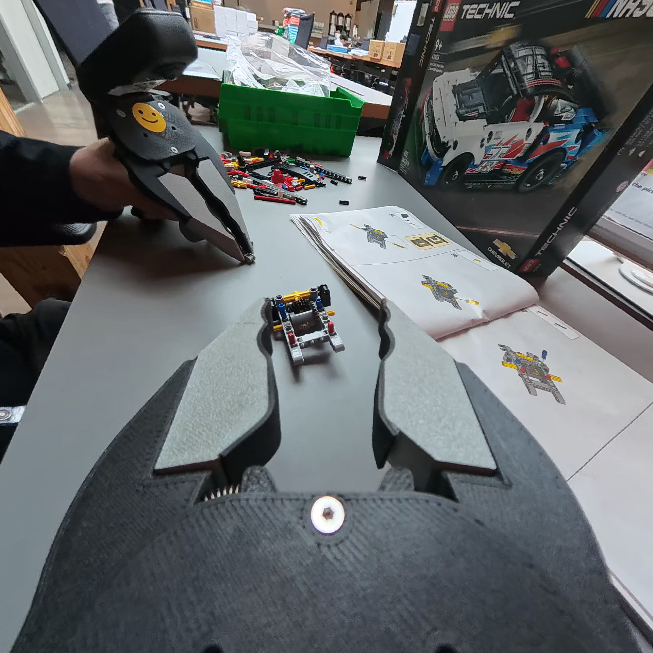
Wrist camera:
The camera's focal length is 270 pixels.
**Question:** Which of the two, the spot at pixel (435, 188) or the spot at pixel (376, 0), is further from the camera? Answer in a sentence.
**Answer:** It would be the spot at pixel (376, 0).

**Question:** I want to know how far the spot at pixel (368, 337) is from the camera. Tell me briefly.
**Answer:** Somewhere near 0.249 metres.

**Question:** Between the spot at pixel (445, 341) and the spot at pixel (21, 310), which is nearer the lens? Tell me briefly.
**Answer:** Looks like the spot at pixel (445, 341).

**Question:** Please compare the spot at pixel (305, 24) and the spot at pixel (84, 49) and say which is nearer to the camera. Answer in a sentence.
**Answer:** The spot at pixel (84, 49) is closest.

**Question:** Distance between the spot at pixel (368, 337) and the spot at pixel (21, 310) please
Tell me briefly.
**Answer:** Approximately 1.460 metres.

